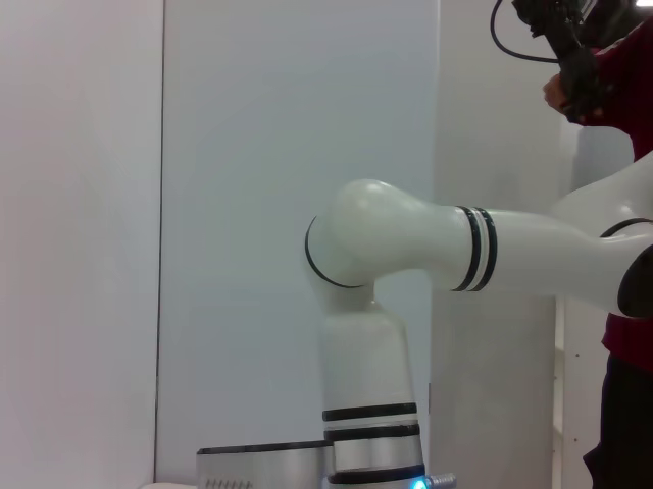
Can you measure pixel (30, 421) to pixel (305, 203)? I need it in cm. approximately 43.9 centimeters
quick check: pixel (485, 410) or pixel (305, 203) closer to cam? pixel (305, 203)
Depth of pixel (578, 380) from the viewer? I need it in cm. approximately 142.3 centimeters
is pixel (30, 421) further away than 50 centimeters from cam yep
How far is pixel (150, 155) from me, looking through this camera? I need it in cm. approximately 88.2 centimeters
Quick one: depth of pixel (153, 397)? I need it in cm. approximately 90.8 centimeters
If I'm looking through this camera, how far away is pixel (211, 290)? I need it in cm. approximately 90.6 centimeters
